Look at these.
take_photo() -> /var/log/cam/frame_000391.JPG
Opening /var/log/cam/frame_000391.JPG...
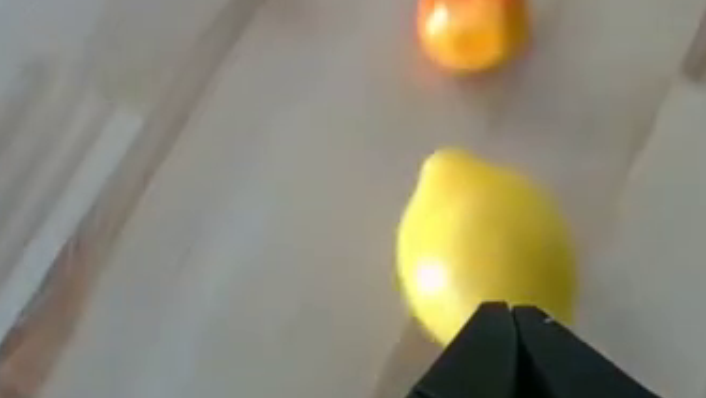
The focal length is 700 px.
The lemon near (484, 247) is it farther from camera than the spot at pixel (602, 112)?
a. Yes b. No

b.

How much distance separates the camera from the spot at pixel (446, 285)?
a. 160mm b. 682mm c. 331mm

a.

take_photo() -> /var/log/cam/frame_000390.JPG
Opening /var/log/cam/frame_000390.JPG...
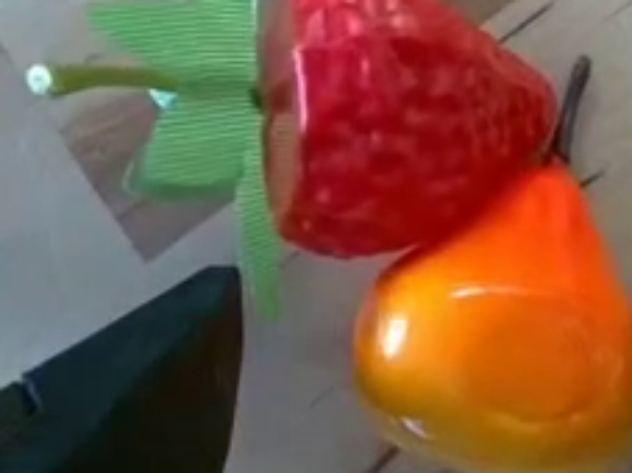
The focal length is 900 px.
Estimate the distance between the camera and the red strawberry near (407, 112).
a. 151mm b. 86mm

b.

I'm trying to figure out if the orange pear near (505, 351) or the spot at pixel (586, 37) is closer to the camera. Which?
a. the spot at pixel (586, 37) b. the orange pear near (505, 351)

b.

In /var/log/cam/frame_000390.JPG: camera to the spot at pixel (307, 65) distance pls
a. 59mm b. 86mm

b.

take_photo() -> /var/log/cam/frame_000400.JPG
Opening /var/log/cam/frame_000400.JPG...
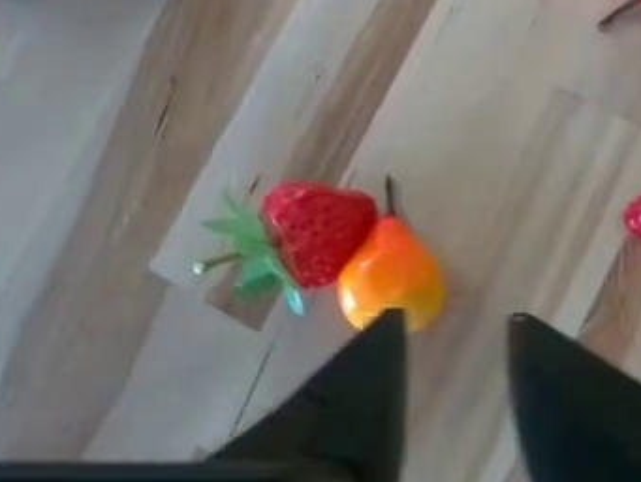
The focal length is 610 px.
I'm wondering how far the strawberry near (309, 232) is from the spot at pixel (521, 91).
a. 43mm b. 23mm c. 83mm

c.

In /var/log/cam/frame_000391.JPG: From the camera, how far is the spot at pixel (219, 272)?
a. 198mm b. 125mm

a.

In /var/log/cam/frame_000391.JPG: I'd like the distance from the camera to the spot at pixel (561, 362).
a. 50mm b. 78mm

b.

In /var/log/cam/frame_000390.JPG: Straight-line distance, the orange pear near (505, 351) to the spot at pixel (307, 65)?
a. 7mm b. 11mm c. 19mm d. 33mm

d.

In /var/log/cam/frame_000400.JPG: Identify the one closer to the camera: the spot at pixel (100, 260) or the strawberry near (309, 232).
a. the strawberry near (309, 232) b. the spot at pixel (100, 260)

a.

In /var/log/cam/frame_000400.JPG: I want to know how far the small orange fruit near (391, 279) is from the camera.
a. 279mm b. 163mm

b.

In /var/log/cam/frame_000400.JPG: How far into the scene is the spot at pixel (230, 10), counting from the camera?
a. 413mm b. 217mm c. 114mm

b.

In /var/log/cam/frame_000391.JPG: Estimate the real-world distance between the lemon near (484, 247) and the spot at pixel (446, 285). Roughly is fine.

13mm

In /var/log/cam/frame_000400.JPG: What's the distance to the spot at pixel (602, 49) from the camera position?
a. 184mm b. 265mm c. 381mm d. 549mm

a.

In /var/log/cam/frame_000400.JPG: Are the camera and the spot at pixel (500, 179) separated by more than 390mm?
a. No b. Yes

a.

